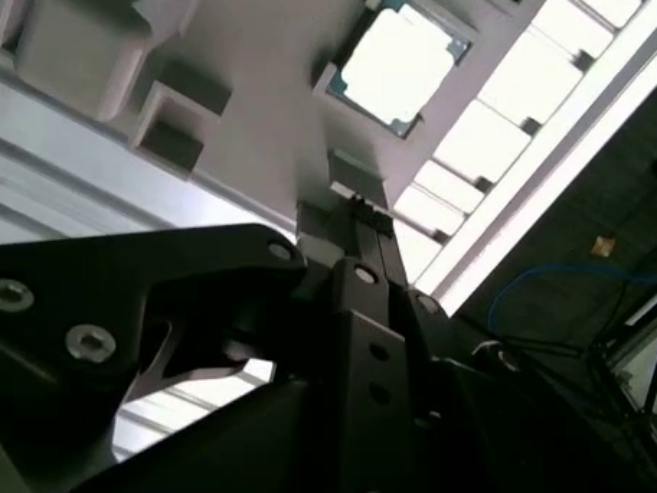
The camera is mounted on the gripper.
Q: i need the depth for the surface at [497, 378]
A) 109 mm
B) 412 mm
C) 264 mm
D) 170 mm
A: A)
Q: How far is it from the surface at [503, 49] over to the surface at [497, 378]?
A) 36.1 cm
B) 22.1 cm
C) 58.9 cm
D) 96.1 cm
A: B)
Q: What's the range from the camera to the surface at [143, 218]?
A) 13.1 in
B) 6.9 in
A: A)
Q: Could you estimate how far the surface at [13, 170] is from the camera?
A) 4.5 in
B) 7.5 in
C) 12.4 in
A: C)
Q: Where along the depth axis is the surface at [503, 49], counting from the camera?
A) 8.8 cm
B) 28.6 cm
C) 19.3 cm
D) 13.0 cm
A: B)
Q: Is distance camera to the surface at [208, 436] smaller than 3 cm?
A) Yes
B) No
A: B)
